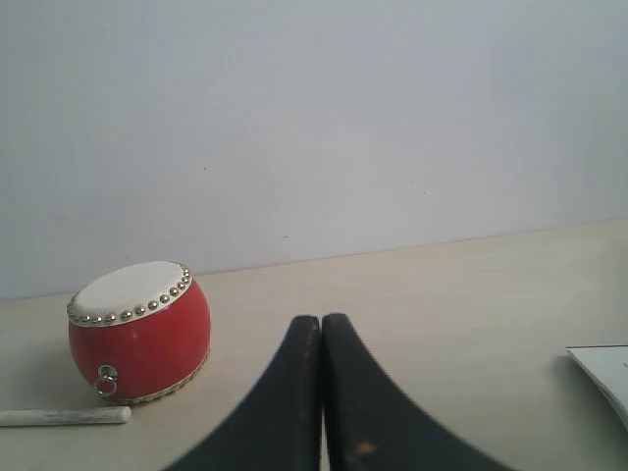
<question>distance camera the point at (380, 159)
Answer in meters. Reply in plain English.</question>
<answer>Roughly 0.646 m from the viewpoint.</answer>
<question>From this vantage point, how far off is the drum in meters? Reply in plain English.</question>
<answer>Depth: 0.455 m.</answer>
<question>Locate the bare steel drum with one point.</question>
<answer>I don't see a bare steel drum.</answer>
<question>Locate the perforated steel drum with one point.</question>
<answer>I'd need a view that shows the perforated steel drum, and this one doesn't.</answer>
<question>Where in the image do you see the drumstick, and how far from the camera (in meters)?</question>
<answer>(64, 416), 0.473 m</answer>
